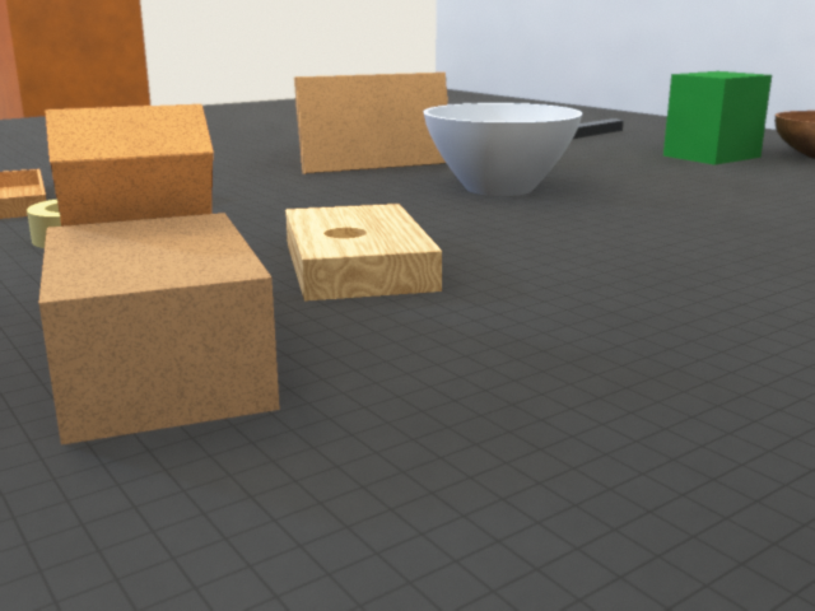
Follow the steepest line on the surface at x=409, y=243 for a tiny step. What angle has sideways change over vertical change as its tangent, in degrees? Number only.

90

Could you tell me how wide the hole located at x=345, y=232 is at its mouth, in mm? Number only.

22

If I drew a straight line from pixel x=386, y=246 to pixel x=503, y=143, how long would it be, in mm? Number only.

193

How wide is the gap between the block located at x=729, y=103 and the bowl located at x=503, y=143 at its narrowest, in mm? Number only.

158

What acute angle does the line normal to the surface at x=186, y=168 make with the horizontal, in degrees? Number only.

34

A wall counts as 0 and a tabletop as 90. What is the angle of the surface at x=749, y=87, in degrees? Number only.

0

